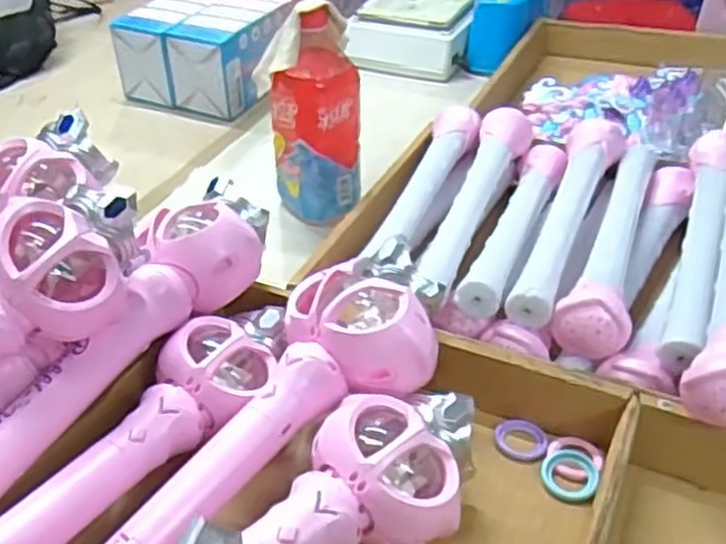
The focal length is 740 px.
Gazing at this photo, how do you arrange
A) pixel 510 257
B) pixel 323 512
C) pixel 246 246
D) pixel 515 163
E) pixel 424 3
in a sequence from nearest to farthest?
1. pixel 323 512
2. pixel 246 246
3. pixel 510 257
4. pixel 515 163
5. pixel 424 3

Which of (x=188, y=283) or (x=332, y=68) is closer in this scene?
(x=188, y=283)

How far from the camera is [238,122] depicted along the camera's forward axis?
102.7 centimetres

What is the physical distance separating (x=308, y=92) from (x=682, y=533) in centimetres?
49.5

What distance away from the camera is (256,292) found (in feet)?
2.068

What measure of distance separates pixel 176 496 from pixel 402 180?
0.417m

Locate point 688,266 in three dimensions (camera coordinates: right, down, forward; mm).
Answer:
(254, -3, 625)

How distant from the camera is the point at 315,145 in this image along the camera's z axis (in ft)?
2.472

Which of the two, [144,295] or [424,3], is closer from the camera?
[144,295]

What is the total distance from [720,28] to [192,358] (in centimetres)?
86.2

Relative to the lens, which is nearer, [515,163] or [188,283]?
[188,283]

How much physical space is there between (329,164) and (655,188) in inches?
12.55

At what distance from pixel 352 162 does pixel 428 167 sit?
0.083m

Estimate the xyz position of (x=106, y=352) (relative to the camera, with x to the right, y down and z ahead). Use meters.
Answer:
(-0.181, 0.056, 0.498)

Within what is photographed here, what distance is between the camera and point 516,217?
71.6cm

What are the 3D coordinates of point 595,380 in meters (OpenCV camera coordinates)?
(0.163, 0.078, 0.548)

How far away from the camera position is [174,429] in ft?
1.588

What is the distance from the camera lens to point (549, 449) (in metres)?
0.554

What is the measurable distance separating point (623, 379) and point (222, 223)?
1.032ft

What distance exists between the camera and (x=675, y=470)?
536 mm

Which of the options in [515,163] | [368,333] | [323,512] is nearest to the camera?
[323,512]

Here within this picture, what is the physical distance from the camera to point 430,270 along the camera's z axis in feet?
2.031

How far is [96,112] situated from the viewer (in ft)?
3.388
